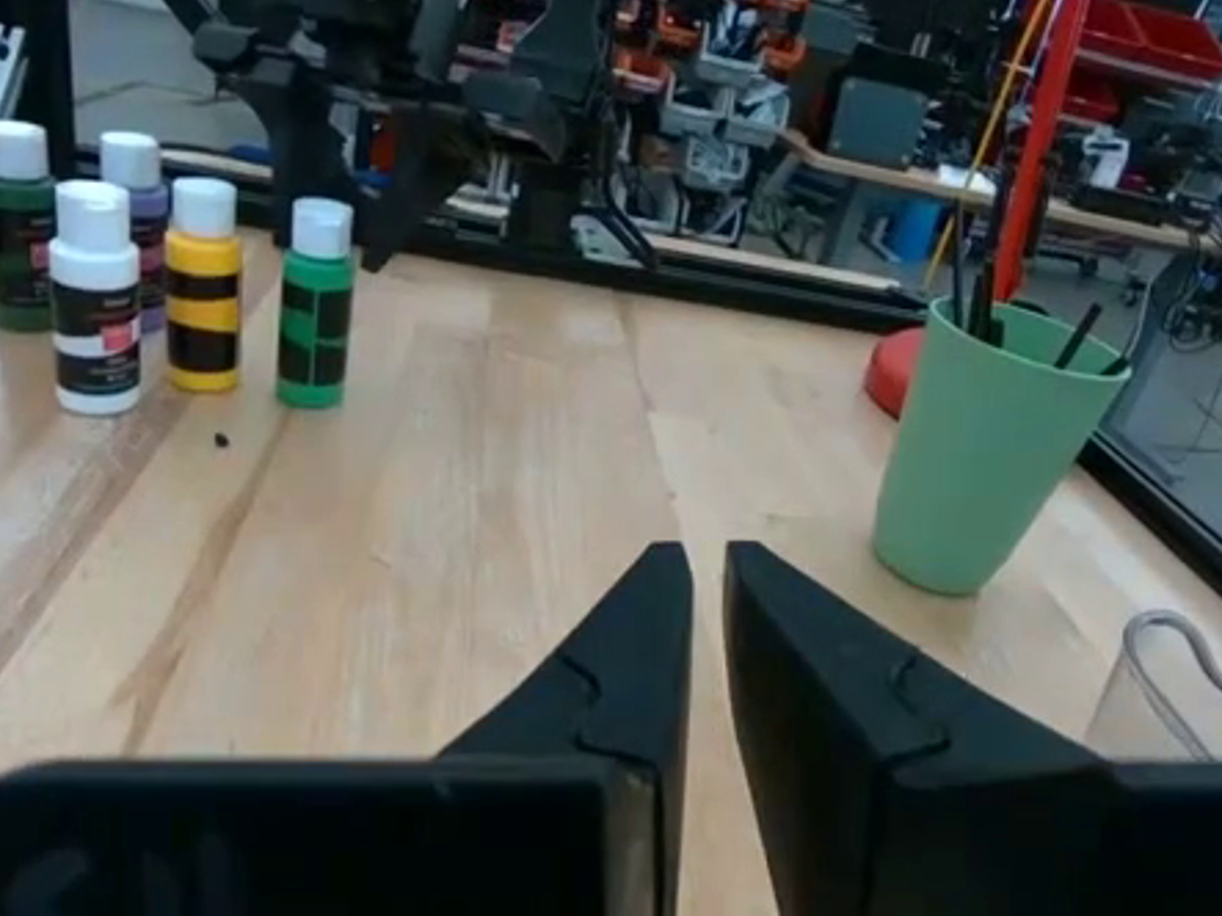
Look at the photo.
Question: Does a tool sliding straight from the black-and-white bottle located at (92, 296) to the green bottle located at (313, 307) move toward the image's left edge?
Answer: no

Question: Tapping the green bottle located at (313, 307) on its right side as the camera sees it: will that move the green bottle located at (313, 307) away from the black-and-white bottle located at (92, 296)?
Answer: no

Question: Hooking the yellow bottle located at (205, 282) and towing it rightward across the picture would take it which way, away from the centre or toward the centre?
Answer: toward the centre

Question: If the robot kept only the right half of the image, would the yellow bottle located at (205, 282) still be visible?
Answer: no

